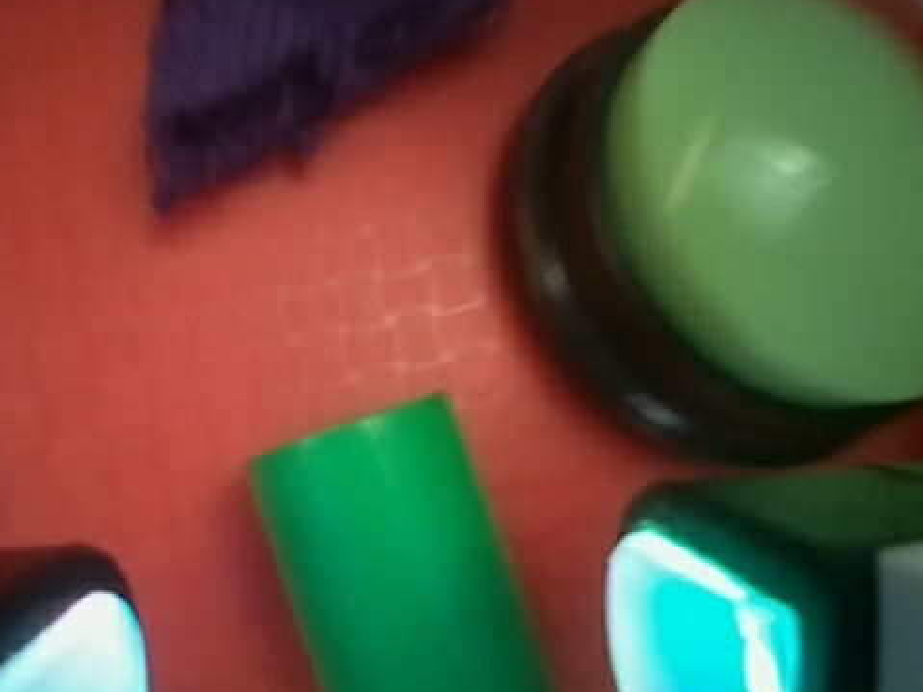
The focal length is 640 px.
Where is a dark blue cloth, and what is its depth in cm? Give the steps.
Pixel: (307, 20)
Edges: (151, 49), (455, 49)
Apparent span = 455 - 151 = 304 px
Physical span: about 6.2 cm
Depth = focal length * physical span / apparent span = 640 * 6.2 / 304 = 13.1 cm
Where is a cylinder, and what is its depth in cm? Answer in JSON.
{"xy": [411, 617], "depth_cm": 9.1}
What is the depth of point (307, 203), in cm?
12.4
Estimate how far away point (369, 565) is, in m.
0.092
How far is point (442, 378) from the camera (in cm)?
12.2
